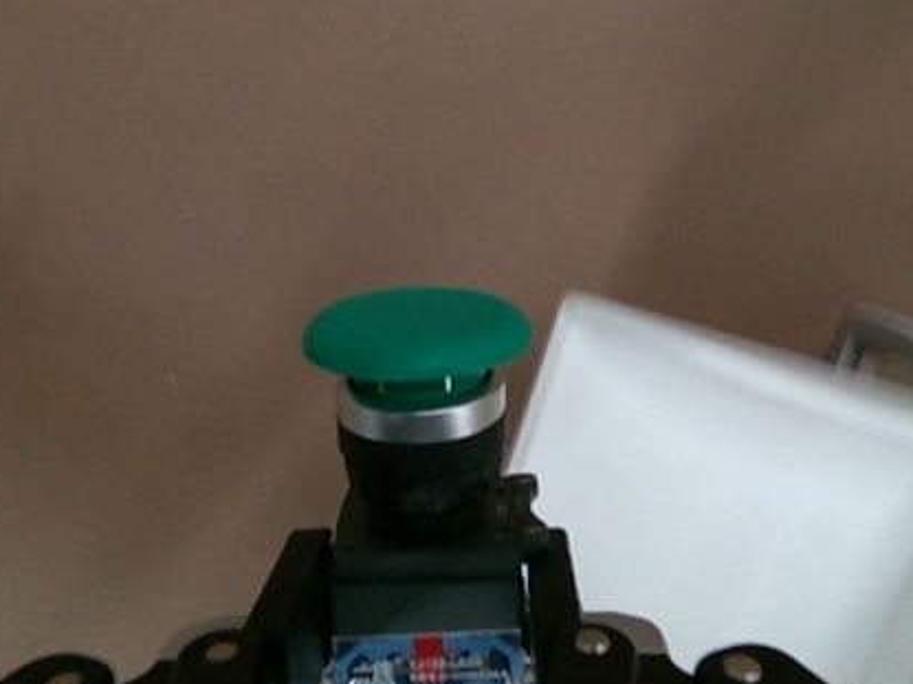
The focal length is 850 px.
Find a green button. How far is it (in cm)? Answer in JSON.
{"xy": [416, 348], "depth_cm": 13.5}
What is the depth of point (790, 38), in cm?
34.3
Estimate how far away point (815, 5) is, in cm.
34.1
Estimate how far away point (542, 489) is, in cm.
35.5
